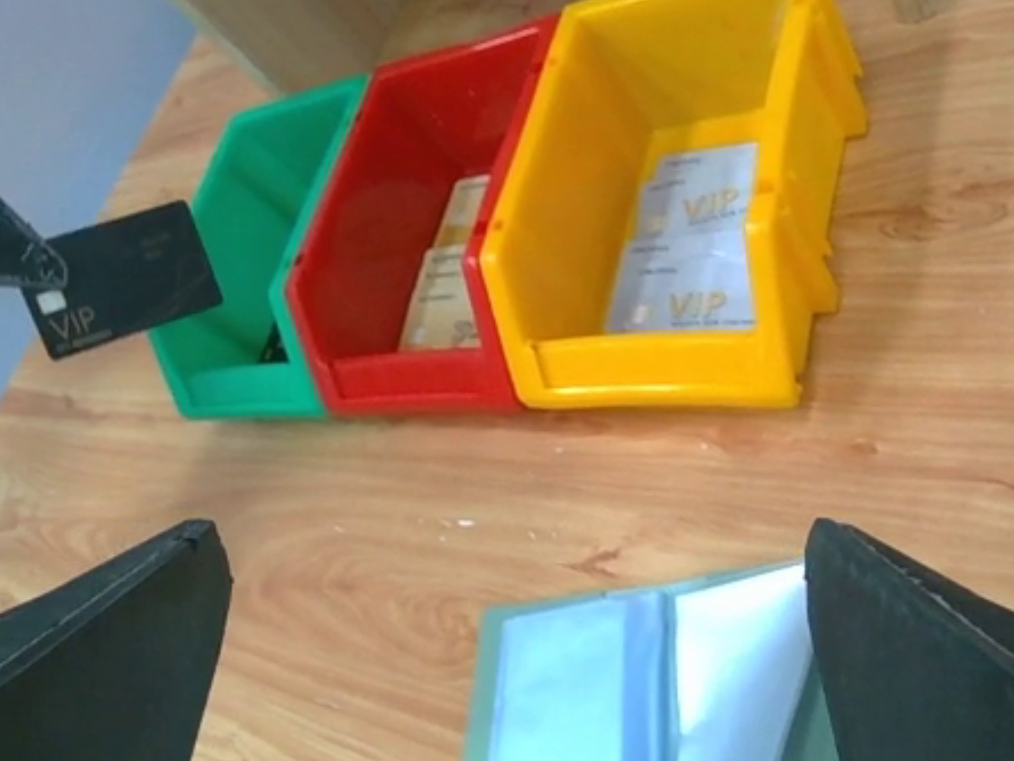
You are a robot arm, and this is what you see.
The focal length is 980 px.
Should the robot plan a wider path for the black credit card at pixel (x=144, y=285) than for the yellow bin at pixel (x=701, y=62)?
No

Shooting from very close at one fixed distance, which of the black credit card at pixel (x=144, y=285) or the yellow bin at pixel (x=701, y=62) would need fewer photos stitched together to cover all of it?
The black credit card

